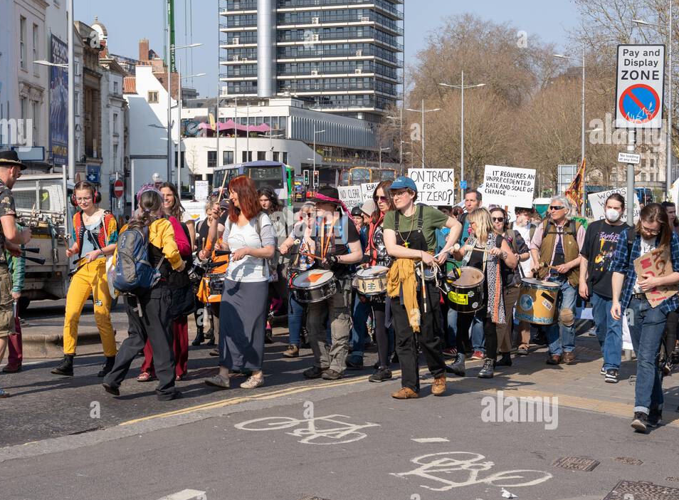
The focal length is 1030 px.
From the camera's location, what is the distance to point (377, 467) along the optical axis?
22.8 ft

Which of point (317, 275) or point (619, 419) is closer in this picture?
point (619, 419)

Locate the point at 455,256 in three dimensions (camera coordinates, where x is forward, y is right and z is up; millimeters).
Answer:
(10452, 1165, -68)

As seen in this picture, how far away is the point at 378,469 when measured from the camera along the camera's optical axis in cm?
689

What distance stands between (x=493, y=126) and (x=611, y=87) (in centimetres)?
4005

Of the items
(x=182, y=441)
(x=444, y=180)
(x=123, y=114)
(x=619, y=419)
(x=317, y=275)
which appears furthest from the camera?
(x=123, y=114)

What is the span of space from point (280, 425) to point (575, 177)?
25.1m

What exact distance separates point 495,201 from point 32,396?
38.7 ft

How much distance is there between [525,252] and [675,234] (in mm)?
3293

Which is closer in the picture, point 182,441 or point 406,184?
point 182,441

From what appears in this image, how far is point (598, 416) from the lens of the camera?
358 inches

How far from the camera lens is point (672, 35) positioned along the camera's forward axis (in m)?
35.1

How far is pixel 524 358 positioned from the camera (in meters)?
12.8

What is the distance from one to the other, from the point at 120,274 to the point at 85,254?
3.67ft

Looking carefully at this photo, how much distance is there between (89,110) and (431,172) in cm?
4956

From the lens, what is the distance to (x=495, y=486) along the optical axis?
6570mm

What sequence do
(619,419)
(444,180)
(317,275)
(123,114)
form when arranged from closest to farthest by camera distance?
1. (619,419)
2. (317,275)
3. (444,180)
4. (123,114)

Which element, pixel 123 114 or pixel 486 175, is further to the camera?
pixel 123 114

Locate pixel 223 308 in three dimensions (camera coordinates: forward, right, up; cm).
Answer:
(984, -111, -55)

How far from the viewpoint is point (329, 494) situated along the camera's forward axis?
6239mm

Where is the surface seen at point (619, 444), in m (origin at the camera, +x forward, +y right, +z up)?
(7.96, 2.14, -1.49)

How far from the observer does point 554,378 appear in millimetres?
11186

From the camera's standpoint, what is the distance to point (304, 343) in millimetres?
12898
